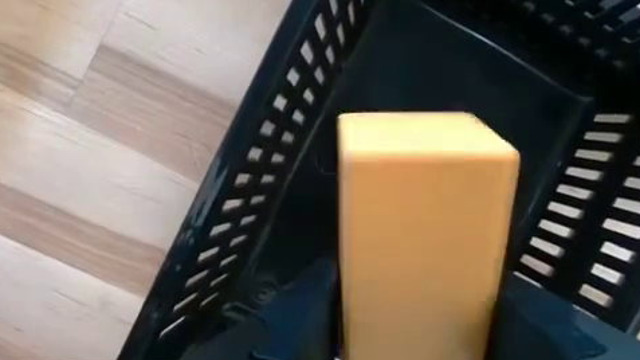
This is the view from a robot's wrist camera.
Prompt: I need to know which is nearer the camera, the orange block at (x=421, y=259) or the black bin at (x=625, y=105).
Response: The orange block

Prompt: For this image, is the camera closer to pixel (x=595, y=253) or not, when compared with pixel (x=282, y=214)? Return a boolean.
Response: True

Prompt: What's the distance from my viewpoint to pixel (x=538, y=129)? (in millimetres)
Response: 150 millimeters

